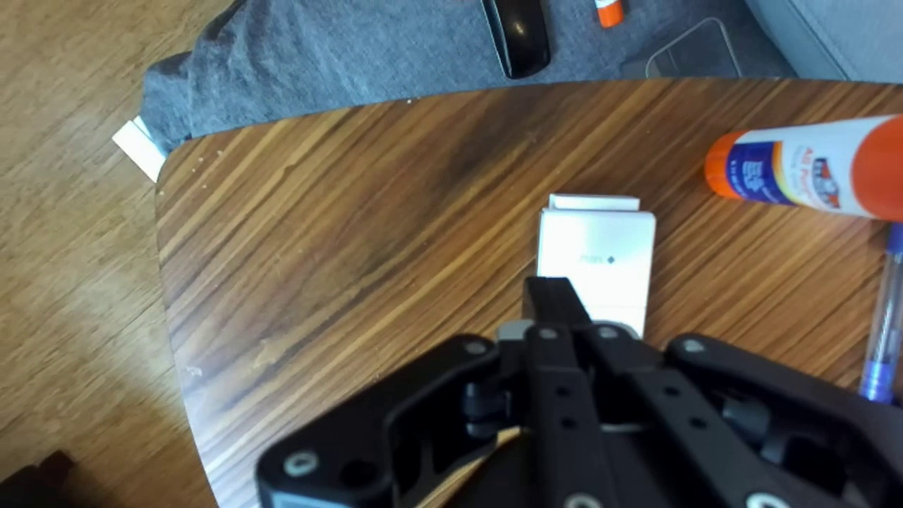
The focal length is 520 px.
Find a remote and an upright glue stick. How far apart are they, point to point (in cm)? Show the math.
Remote: at (600, 248), depth ~ 19.6 cm
Upright glue stick: at (797, 166), depth ~ 15.3 cm
Difference across the image ~ 5.2 cm
Depth difference = 19.6 - 15.3 = 4.3 cm
Distance = sqrt(difference across the image**2 + depth difference**2) = sqrt(5.2**2 + 4.3**2) = 6.7 cm
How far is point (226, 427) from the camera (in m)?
0.230
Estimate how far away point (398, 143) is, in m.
0.207
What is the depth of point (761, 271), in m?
0.217
